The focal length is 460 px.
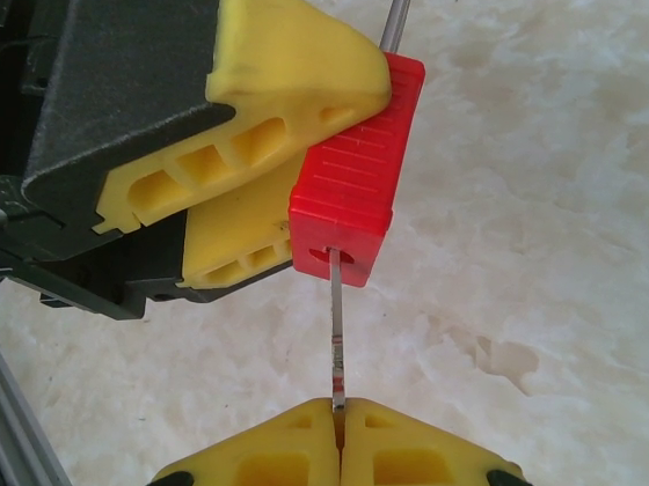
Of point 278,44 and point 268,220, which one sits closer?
point 278,44

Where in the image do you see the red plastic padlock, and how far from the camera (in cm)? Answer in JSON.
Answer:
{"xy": [350, 206], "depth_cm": 9.2}

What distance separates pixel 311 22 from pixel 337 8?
493 millimetres

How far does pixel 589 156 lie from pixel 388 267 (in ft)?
0.54

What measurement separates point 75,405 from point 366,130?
0.42 meters

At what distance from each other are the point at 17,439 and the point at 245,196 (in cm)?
44.9

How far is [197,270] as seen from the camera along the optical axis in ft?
0.41

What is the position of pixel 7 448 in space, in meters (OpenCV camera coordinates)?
(-0.296, 0.192, 0.422)

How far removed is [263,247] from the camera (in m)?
0.13

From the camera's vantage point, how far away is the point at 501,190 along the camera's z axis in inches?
13.34

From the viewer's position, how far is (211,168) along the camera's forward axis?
9.4cm

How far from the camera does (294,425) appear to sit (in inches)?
3.10

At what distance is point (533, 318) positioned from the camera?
28.8 centimetres

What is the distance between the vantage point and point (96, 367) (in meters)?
0.42

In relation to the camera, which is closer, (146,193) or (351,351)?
(146,193)

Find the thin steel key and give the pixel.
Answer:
(335, 333)

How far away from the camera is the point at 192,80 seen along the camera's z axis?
8.0 cm

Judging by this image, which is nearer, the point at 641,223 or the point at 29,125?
the point at 29,125

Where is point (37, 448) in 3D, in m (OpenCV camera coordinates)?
(-0.261, 0.187, 0.412)
